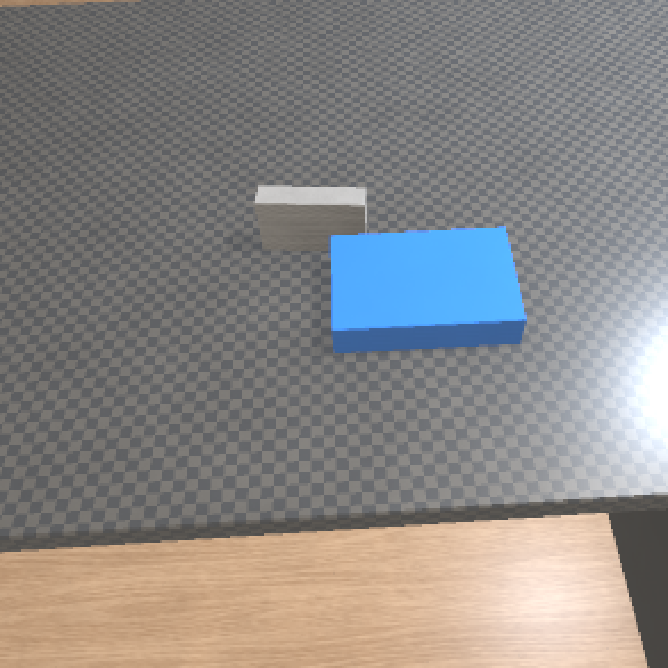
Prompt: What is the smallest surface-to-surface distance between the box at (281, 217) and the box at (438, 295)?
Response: around 0.8 centimeters

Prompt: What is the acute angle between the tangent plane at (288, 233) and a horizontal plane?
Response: around 90°

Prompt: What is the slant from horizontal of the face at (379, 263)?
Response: around 0°

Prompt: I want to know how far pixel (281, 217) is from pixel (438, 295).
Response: around 15.8 centimeters

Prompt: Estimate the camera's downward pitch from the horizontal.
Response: around 56°

